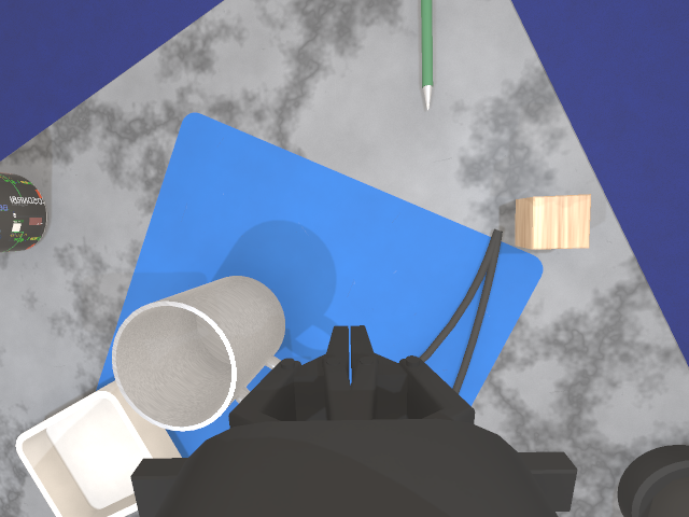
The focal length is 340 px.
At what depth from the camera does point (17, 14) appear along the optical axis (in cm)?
117.1

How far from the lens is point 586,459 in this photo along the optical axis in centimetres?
28.3

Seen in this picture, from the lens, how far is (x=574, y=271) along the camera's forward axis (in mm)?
267

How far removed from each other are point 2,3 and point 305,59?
162.0cm

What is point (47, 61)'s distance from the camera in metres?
1.175

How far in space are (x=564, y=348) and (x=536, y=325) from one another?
28 millimetres

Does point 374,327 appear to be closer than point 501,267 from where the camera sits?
No

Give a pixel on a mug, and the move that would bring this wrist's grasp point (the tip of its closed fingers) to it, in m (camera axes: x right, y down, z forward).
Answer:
(192, 357), offset (-0.134, 0.048, 0.149)

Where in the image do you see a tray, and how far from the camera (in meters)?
(92,455), 0.352 meters

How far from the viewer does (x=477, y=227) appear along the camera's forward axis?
274 millimetres

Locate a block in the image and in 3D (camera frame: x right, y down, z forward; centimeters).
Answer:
(553,222), at (14.2, -2.5, 23.2)

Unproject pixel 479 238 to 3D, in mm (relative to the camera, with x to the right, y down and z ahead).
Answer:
(109, -16, 275)

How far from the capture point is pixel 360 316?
0.296 metres

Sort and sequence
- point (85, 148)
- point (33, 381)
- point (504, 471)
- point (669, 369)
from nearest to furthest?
point (504, 471)
point (669, 369)
point (85, 148)
point (33, 381)

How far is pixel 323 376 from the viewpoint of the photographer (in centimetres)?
10.9

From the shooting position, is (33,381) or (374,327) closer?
(374,327)

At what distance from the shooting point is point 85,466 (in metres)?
0.355

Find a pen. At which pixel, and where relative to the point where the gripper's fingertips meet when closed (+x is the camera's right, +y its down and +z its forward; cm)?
(426, 49), offset (6.0, -19.5, 11.1)

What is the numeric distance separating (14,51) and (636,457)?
1.880 metres

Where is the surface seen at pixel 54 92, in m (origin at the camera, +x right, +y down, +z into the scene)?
(-1.008, -0.578, 1.185)

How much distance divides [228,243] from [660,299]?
48.29 inches
